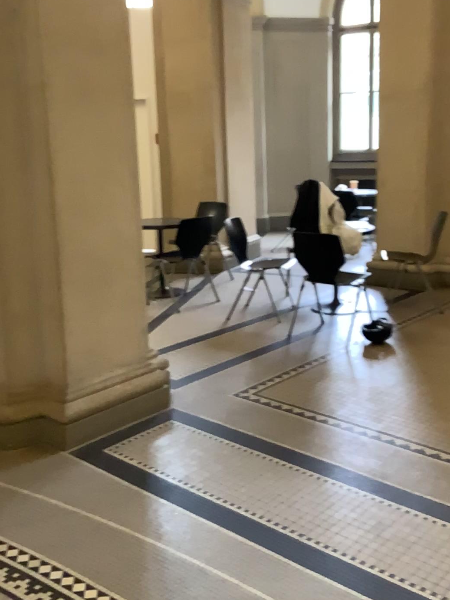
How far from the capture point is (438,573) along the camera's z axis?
2.45 metres

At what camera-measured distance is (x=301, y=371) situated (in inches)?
178

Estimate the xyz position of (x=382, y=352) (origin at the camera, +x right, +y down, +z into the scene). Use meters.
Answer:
(1.08, 0.36, 4.76)

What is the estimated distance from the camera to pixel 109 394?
3.76m

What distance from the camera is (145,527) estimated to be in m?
2.84

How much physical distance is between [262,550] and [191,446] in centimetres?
96

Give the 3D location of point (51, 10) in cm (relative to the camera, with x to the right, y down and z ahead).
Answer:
(-82, -137, 326)

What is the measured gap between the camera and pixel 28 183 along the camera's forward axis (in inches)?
137

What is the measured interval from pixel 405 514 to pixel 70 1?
276cm

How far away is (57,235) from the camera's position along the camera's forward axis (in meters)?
3.50

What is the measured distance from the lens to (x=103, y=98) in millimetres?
3520

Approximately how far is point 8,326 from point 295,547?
1853 millimetres

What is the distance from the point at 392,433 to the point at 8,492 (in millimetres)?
1849

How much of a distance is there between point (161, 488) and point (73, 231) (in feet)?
4.33

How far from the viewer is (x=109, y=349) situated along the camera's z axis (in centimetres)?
381

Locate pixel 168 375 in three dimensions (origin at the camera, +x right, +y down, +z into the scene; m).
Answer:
(-0.36, 0.48, 4.56)

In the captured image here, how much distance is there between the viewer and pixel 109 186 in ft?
12.0
